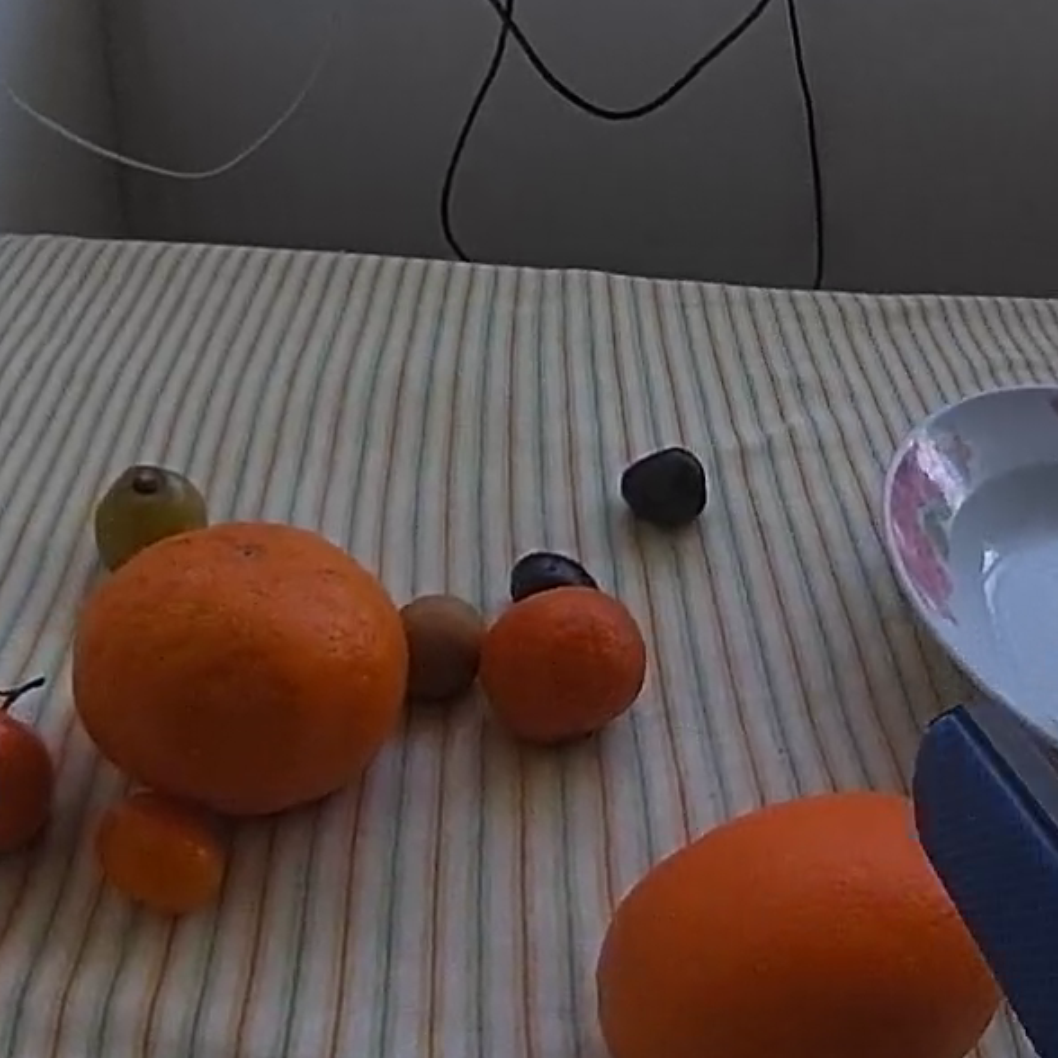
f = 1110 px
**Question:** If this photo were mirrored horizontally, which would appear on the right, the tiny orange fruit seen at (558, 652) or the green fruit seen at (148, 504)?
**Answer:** the green fruit

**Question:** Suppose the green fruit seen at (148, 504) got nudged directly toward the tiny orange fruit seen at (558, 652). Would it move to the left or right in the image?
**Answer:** right

